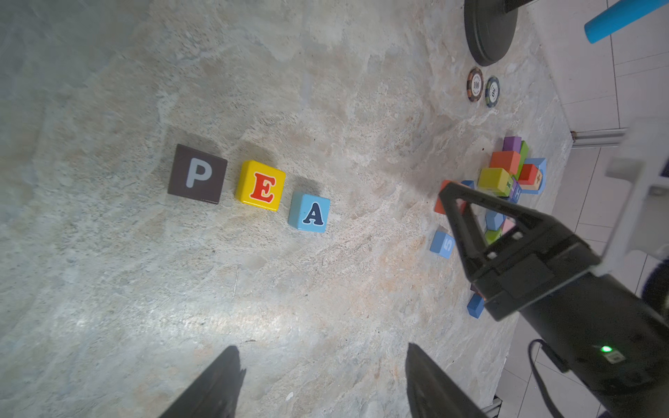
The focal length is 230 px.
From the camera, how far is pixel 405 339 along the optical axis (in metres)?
0.34

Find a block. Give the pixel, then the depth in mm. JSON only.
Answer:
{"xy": [309, 213], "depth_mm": 193}

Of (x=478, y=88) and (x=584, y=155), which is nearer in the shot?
(x=478, y=88)

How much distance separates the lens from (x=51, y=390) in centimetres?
13.6

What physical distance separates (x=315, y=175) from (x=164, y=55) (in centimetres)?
12.4

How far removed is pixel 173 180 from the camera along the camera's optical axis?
141 millimetres

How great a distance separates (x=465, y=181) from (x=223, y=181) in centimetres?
33.2

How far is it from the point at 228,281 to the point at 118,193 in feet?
0.29

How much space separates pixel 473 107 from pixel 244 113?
0.33 m

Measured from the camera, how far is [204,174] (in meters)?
0.15

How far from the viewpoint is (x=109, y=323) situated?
146 mm

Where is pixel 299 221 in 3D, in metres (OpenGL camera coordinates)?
(-0.021, -0.001, -0.190)

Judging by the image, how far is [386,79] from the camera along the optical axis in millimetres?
236

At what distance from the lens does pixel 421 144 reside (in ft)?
0.93

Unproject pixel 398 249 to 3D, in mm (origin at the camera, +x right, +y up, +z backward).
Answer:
(92, -36, -294)

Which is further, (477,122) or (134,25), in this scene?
(477,122)

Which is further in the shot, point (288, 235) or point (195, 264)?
point (288, 235)

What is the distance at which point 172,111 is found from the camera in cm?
14.5
